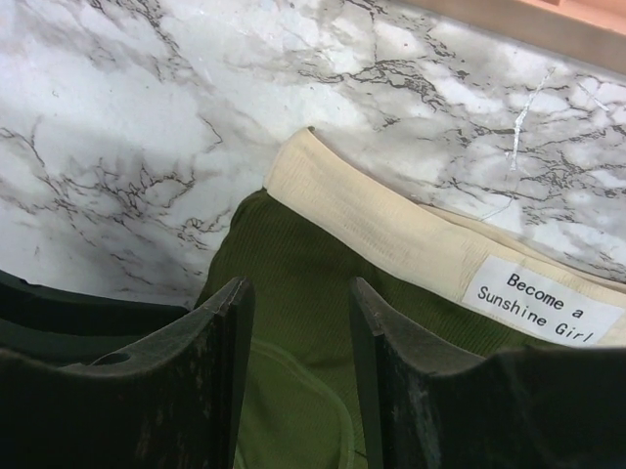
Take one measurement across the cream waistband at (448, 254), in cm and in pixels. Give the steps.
Actual size ≈ 4.0 cm
Edge pixels: (431, 290), (466, 219)
Apparent size = √((466 − 431)² + (290 − 219)²) = 79 px
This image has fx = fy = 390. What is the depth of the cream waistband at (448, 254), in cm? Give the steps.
Distance from the camera = focal length × actual size / apparent size = 390 × 4.0 / 79 = 19.7 cm
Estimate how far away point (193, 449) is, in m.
0.079
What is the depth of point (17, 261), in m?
0.236
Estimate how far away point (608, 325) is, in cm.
17.9
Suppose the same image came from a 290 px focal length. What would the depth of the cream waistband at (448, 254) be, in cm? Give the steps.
Distance from the camera = focal length × actual size / apparent size = 290 × 4.0 / 79 = 14.7 cm
